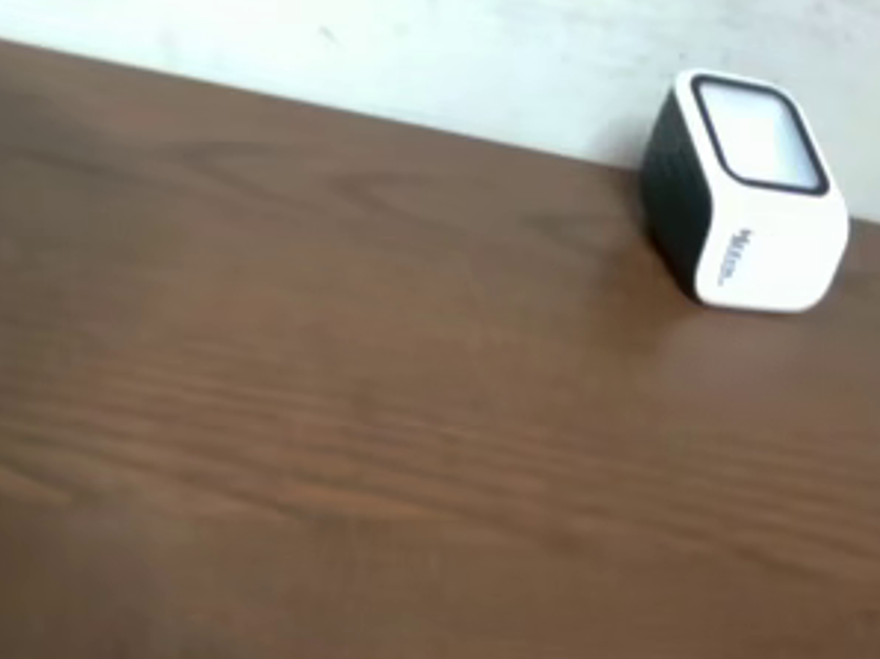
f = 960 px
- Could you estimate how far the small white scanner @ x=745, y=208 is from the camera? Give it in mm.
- approx. 483 millimeters
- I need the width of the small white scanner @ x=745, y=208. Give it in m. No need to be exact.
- approx. 0.11 meters
